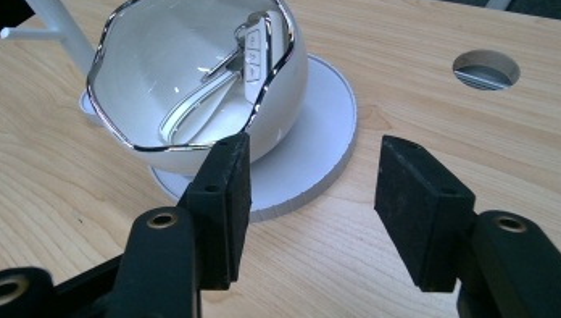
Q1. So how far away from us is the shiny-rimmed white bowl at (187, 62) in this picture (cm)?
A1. About 27.1 cm from the camera.

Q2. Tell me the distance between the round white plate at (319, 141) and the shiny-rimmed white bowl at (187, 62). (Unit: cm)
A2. Approximately 12.0 cm.

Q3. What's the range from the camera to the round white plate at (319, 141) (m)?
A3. The depth is 0.250 m.

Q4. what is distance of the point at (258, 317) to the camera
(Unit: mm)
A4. The point at (258, 317) sits about 203 mm away.

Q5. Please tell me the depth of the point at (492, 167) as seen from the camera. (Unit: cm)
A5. I'd estimate 23.2 cm.

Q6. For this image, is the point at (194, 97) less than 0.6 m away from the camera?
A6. Yep

